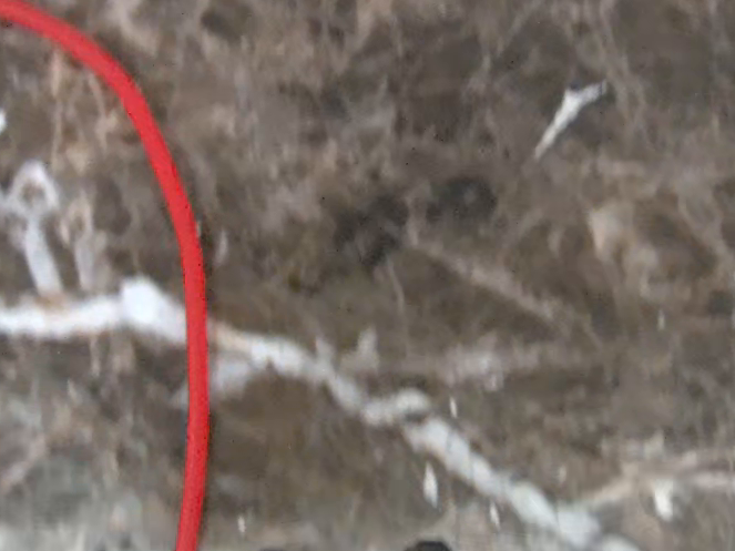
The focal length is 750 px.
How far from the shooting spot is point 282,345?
0.433 ft

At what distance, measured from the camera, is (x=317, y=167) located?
5.16 inches

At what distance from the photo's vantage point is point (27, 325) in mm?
126

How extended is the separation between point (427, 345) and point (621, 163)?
0.048m

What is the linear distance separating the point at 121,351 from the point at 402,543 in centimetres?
5.7

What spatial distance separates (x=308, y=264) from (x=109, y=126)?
0.041 metres

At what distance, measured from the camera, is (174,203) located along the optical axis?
4.95 inches

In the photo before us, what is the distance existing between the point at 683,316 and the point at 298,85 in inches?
3.21

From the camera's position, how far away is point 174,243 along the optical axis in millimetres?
128

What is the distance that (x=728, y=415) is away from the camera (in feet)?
0.473

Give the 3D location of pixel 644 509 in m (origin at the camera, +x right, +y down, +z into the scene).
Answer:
(0.050, 0.038, 0.143)

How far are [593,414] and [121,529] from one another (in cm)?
8.4

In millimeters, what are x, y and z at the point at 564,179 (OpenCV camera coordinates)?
(36, -17, 137)

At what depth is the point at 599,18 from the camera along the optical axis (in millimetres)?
137

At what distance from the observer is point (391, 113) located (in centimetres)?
13.2

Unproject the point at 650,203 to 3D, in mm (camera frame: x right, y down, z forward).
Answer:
(53, -13, 140)

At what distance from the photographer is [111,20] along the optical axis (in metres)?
0.125

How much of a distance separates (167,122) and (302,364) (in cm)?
4.6
